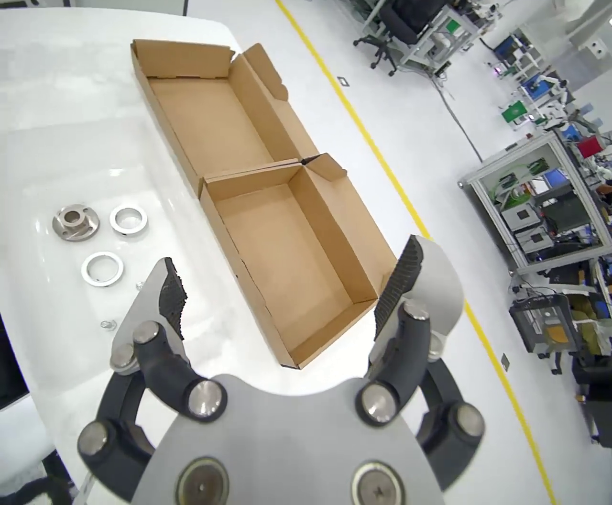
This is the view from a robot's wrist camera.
Given the point at <522, 354> and the point at <484, 137>, return the one farther from the camera. Format: JSON
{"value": "point at <484, 137>"}

Checking: how far is the point at <522, 56> from my camera right now? Use m. Format: JSON
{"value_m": 4.21}

So how far away from us is the point at <219, 103> in this picture? Use m. Format: JSON
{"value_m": 0.52}

Tell me how far into the scene the point at <412, 15> sits, measured from the camera. Use m. Format: JSON
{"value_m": 2.38}

How far into the scene is the point at <196, 191>, counting from the camera? Use m. Format: JSON
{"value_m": 0.39}

Please estimate how far the point at <196, 191> lies from the point at <412, 15>. Use m. Format: JSON
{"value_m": 3.56}

